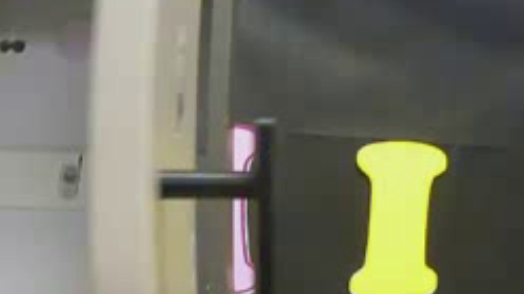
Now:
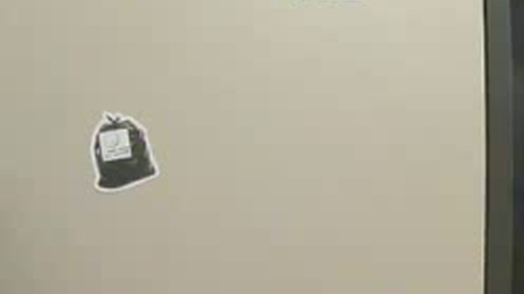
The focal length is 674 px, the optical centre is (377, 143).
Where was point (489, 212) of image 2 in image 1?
[202, 147]
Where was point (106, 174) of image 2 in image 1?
moved
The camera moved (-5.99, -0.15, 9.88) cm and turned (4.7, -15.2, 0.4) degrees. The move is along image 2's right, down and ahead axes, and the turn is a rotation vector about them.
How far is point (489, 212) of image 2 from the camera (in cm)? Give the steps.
In image 1: (202, 147)
Lens distortion: too large to triangulate
Depth: about 37.1 cm
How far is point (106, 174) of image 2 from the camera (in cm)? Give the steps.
In image 1: it moved, so can't triangulate
Depth: about 35.5 cm
